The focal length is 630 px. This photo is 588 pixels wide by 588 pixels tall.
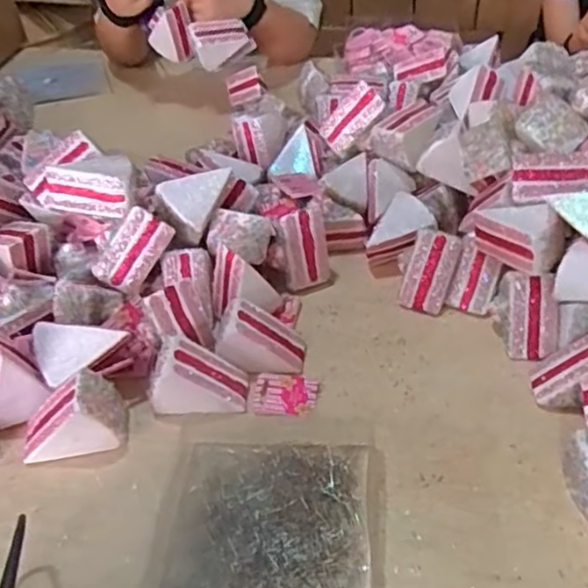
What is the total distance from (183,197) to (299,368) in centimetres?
24.1

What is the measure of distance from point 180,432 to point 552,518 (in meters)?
0.352

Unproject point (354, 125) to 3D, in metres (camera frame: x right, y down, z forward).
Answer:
(0.084, -0.232, 0.885)

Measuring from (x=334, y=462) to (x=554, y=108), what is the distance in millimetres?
474

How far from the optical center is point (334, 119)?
893 mm

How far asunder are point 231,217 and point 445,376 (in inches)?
12.08

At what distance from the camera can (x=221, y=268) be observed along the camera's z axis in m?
0.714

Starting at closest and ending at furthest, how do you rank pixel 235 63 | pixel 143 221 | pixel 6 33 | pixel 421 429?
pixel 421 429, pixel 143 221, pixel 235 63, pixel 6 33

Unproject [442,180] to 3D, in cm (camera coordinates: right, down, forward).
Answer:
(19.3, -14.7, 81.9)

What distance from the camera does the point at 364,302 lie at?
75.8 cm

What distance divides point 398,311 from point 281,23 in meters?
0.767

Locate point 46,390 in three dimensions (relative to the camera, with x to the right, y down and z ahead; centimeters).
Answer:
(-24.7, 9.7, 64.2)

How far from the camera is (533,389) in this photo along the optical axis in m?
0.623

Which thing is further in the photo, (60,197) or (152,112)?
(152,112)

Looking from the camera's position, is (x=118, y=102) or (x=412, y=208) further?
(x=118, y=102)

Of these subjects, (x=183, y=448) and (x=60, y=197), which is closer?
(x=183, y=448)

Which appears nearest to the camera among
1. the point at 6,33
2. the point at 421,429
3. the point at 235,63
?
the point at 421,429

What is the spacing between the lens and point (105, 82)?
1321mm

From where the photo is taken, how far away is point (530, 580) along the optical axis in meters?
0.480

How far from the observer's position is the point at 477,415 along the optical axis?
612mm

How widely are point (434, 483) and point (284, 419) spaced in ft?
0.521

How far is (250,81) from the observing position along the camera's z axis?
1.141 meters

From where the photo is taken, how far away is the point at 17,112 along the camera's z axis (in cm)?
107.0
